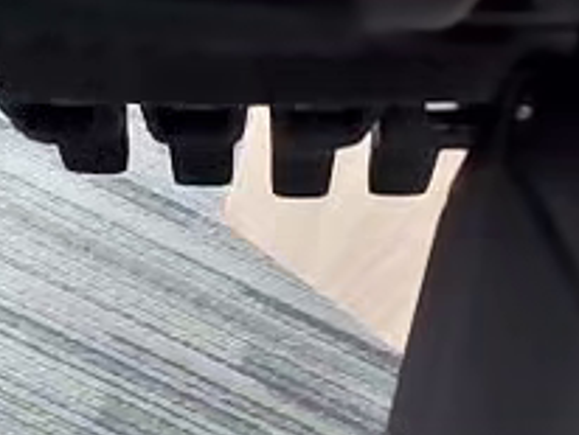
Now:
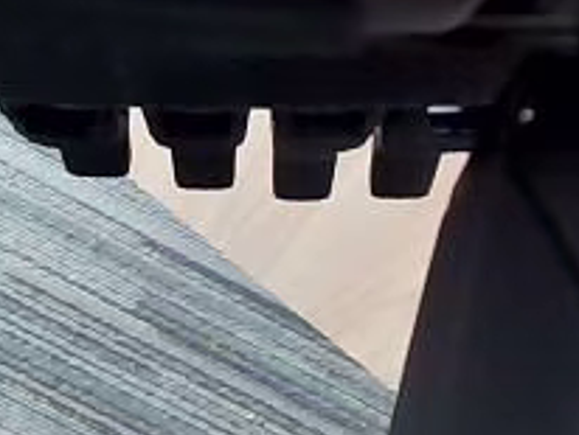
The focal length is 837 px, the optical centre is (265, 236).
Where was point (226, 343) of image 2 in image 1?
[337, 398]
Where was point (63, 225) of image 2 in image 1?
[163, 279]
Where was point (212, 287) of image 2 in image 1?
[319, 337]
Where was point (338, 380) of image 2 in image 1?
hidden
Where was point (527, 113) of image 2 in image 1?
on the gripper
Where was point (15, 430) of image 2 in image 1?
out of view
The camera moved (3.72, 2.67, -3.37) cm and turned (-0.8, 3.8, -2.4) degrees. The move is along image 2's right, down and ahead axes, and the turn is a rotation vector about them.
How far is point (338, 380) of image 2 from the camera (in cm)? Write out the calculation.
Same point in image 1: hidden, so can't triangulate
Depth ≈ 60.2 cm
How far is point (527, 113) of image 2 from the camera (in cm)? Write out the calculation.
Same point in image 1: it moves with the camera, so can't triangulate
Depth ≈ 6.5 cm
